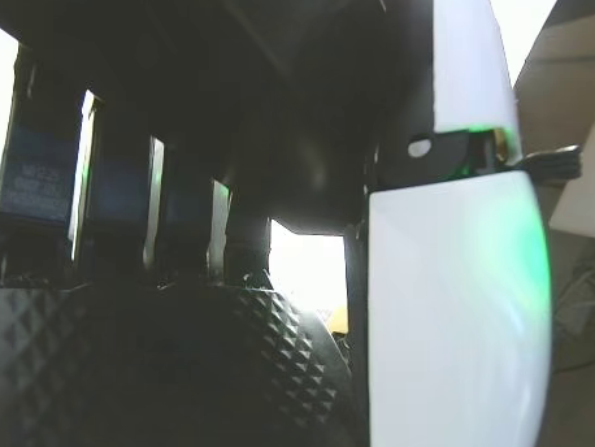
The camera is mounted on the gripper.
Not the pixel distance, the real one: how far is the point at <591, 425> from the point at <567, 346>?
30 centimetres

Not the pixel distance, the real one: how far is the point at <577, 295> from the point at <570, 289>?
3 centimetres

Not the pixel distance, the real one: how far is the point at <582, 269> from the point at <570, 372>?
40 centimetres

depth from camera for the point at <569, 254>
171 centimetres

